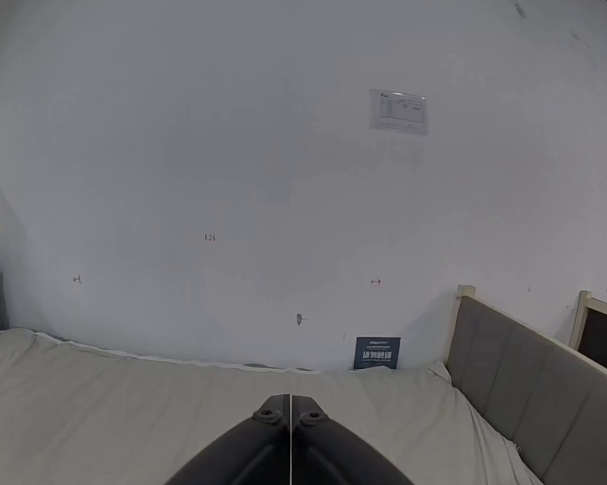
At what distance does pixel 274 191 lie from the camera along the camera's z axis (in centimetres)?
102.8

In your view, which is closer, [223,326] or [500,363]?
[500,363]

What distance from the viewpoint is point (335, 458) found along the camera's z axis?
64mm

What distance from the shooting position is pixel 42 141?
978 mm

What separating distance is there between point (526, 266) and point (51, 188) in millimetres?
2127

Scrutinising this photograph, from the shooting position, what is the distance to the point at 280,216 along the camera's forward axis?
40.78 inches

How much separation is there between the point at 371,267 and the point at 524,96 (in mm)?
1083

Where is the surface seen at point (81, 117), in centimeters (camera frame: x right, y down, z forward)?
(-94.0, -57.1, 97.5)

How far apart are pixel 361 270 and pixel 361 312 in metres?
0.155

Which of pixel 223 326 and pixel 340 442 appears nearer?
pixel 340 442

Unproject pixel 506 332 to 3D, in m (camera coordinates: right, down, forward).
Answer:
(0.563, 0.234, 0.672)

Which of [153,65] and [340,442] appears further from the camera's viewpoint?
[153,65]

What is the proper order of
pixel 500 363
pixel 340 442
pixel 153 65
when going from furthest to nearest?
pixel 153 65 → pixel 500 363 → pixel 340 442

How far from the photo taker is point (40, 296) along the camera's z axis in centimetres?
103.3

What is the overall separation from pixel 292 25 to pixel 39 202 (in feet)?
4.372

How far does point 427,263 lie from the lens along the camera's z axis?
3.470 ft

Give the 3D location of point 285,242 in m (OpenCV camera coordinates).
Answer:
(-0.062, 0.000, 1.042)

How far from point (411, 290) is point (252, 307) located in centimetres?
59.6

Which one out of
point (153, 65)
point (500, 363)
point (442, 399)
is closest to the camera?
point (500, 363)

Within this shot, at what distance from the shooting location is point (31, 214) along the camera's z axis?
100.4cm

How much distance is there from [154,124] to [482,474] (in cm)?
146.9

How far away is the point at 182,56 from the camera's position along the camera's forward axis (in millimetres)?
971

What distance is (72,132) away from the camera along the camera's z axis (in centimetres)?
98.0
